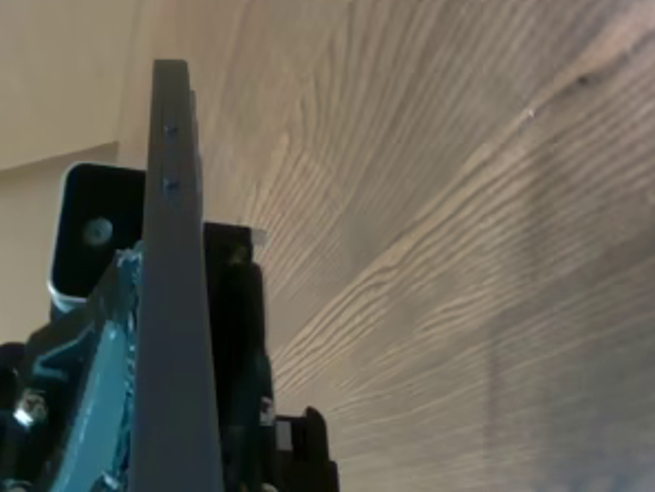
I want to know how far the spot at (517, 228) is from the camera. Depth: 37.5 centimetres.
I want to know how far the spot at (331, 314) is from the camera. Depth: 57.2 centimetres.
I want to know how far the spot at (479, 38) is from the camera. Depth: 35.7 centimetres.
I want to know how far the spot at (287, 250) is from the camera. Depth: 60.4 centimetres.
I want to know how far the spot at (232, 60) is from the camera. Depth: 58.6 centimetres.
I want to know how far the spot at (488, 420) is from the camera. Depth: 44.2 centimetres.
